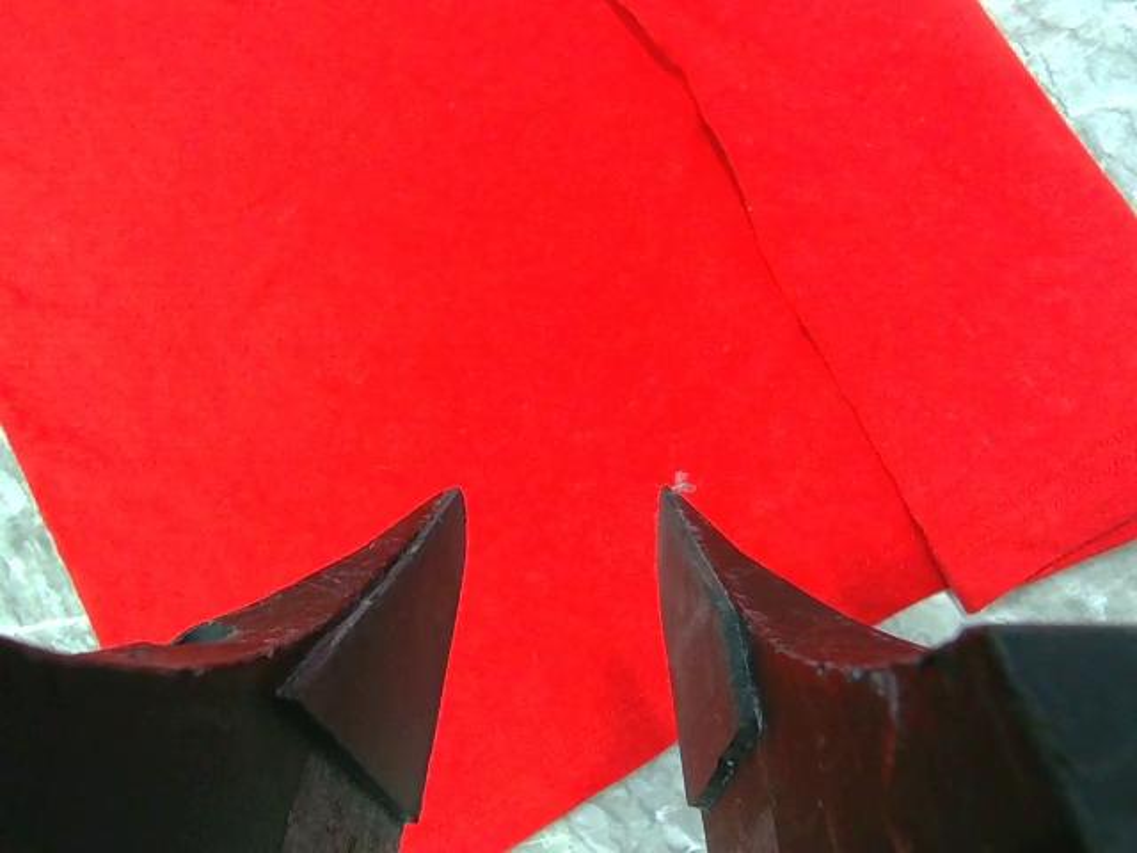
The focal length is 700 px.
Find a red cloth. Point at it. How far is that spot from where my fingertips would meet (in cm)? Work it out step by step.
Where the fingertips would meet: at (557, 509), depth ≈ 14.9 cm
Red cloth: at (341, 262), depth ≈ 25.3 cm
Ahead = object depth − fingertip depth = 25.3 − 14.9 = 10.4 cm
Right of the fingertips ≈ -8.2 cm
Down from the fingertips ≈ -7.7 cm
Total distance = √(ahead² + right² + down²) = √(10.4² + (-8.2)² + (-7.7)²) = 15.3 cm
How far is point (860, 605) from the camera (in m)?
0.221
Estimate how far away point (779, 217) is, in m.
0.226
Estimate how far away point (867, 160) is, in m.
0.221
